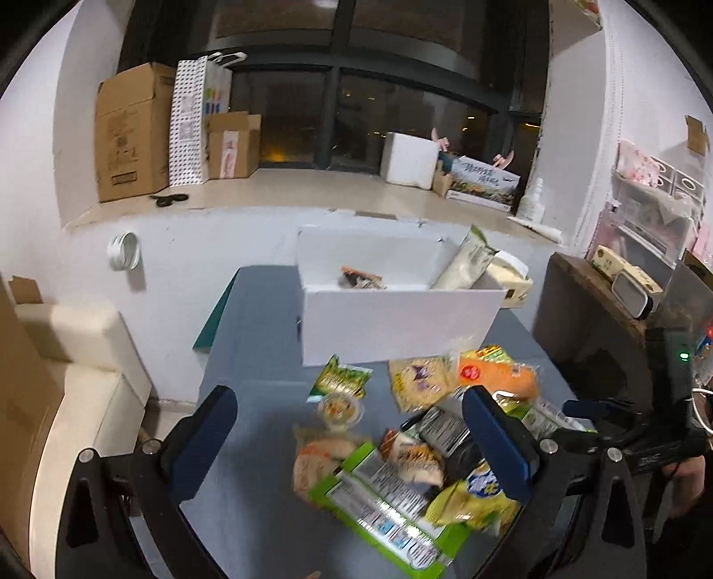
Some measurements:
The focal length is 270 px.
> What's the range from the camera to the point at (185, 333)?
62.4cm
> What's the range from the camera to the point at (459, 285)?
40.2cm
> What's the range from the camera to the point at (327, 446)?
24.6cm
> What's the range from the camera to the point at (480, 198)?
82.9cm
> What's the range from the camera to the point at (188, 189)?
58.2cm
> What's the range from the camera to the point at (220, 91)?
60.8cm
